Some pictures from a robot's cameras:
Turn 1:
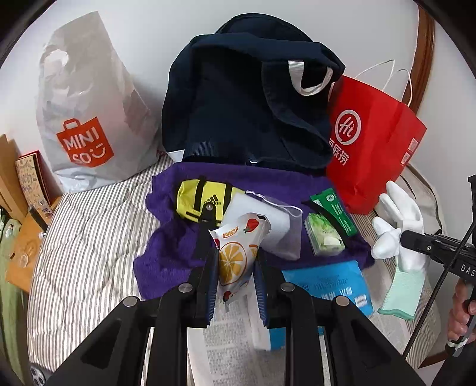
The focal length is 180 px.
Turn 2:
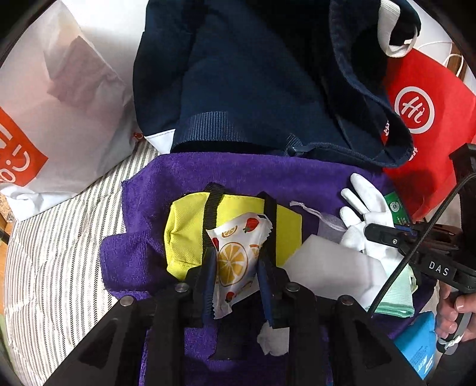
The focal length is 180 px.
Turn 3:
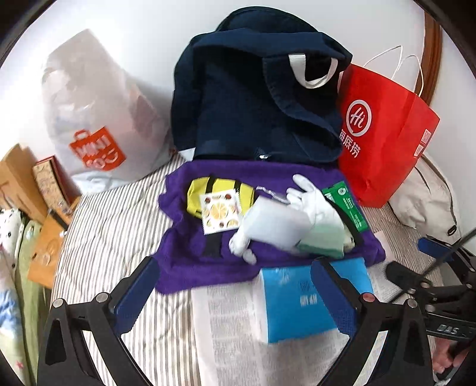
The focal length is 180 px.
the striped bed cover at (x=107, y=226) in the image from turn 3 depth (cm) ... 27
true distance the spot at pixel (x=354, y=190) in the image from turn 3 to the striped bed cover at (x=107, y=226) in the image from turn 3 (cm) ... 50
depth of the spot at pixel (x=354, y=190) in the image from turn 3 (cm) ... 33
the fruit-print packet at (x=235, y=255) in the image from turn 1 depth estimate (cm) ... 11
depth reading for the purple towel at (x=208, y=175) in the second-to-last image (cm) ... 16
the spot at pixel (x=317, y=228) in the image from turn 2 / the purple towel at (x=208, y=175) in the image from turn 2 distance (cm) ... 12
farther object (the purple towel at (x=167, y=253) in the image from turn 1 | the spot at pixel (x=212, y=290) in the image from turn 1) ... purple towel at (x=167, y=253) in the image from turn 1
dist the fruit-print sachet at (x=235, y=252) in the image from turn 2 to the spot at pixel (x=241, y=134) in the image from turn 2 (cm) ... 10
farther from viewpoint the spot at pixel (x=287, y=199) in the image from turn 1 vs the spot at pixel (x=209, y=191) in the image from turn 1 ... spot at pixel (x=287, y=199) in the image from turn 1
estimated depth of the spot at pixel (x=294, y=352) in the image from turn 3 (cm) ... 17
